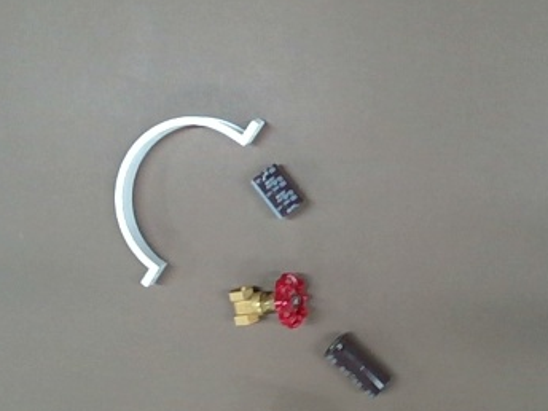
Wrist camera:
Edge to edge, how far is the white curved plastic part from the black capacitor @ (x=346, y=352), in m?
0.176 m
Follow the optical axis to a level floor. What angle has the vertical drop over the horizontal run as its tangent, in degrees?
78°
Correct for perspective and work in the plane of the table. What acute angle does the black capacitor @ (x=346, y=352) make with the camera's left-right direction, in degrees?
39°
